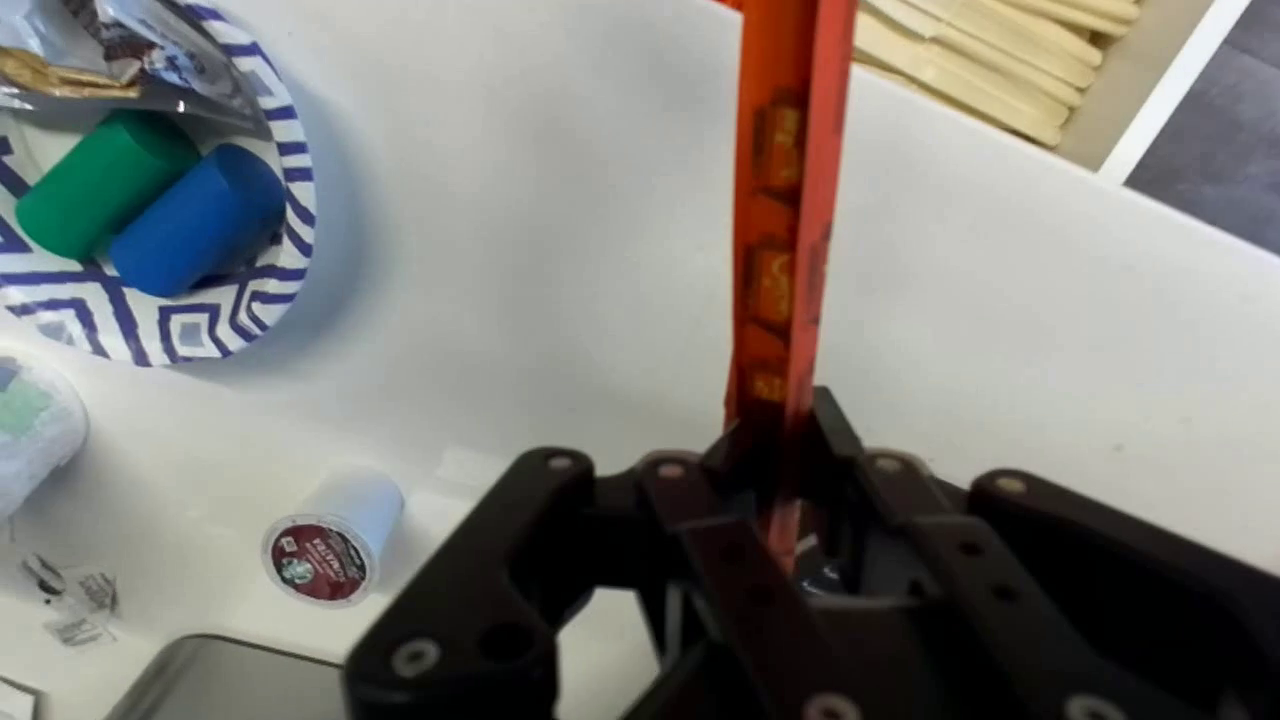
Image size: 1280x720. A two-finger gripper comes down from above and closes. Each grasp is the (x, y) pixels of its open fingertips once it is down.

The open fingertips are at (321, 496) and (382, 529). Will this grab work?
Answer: No

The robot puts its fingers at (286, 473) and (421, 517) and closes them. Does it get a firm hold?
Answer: Yes

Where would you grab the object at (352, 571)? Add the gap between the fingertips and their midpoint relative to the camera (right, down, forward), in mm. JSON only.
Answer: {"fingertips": [[276, 480], [417, 555]], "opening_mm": 70, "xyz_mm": [-133, 70, 332]}

